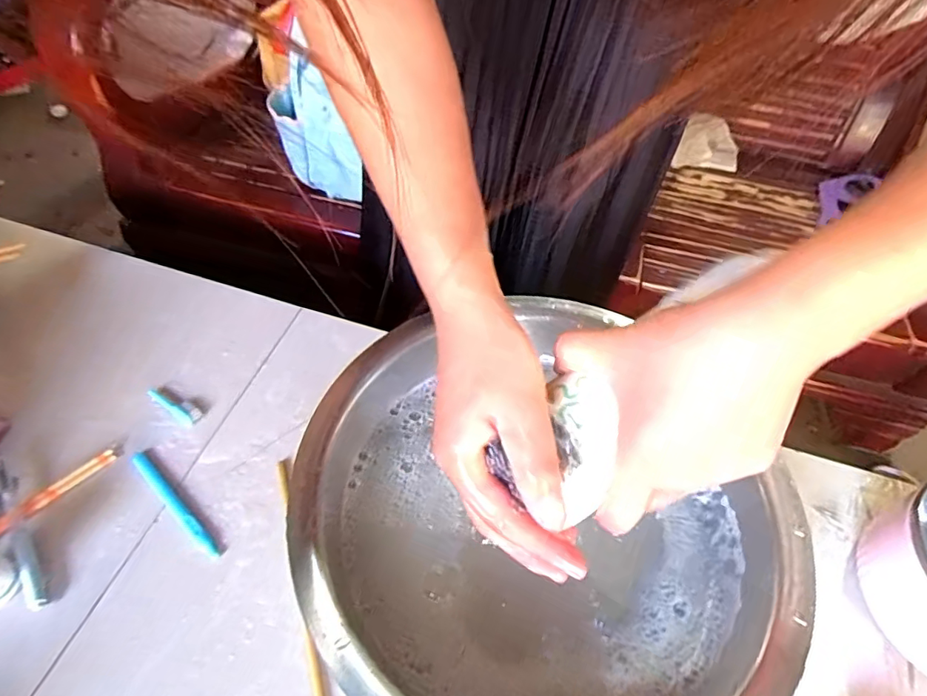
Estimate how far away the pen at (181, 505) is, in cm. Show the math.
Edges: (135, 453), (218, 557)
Real size parallel to the image plane ≈ 10.7 cm
Apparent size = √((218 − 135)² + (557 − 453)²) = 133 px
Focal length ≈ 520 px
Distance = focal length × real size ÷ apparent size = 520 × 10.7 ÷ 133 = 41.8 cm
